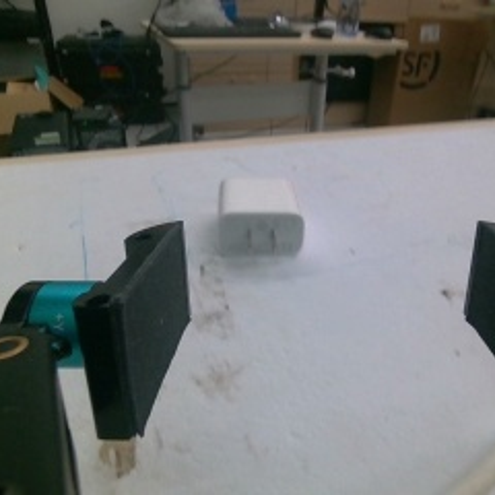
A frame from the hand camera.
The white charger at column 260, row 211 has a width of 0.043m.
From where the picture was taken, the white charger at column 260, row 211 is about 0.237m away.
